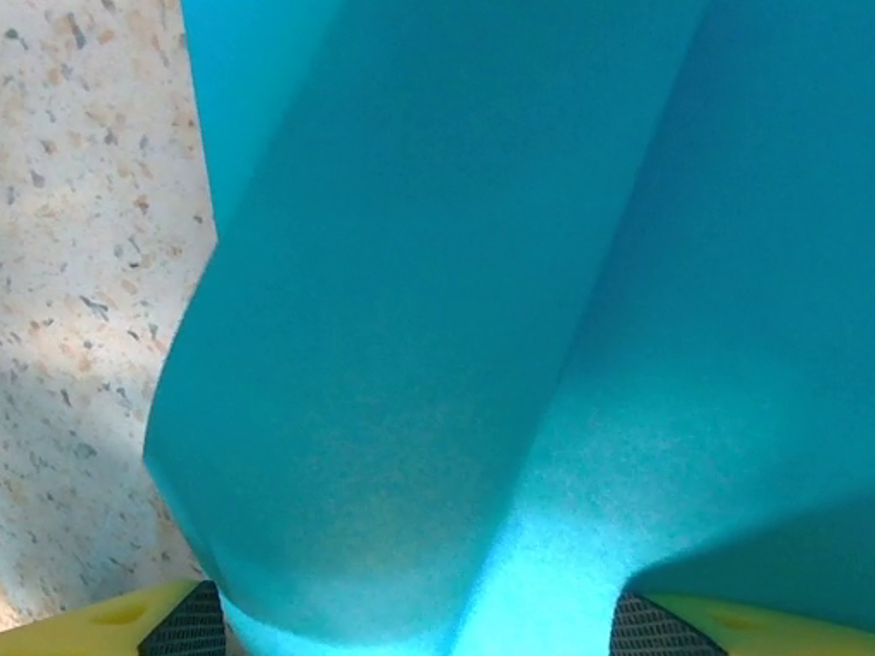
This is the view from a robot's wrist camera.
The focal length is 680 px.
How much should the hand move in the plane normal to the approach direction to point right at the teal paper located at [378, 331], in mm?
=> To center the teal paper located at [378, 331] on the tool axis, the gripper moves 7 mm left and 38 mm up.
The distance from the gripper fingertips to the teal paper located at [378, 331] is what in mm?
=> The gap between the jaw tips and the teal paper located at [378, 331] is about 40 mm.
